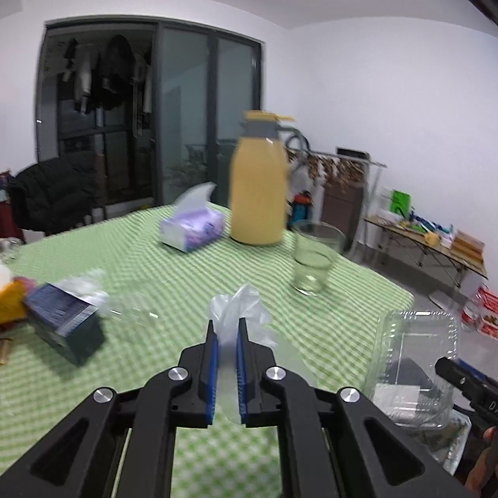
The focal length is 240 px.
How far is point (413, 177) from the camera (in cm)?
156.4
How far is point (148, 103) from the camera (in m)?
2.464
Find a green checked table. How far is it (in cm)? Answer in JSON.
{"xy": [133, 269], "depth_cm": 45.5}
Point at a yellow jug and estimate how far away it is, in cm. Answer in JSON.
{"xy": [258, 186], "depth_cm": 50.1}
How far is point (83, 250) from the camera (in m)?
0.529
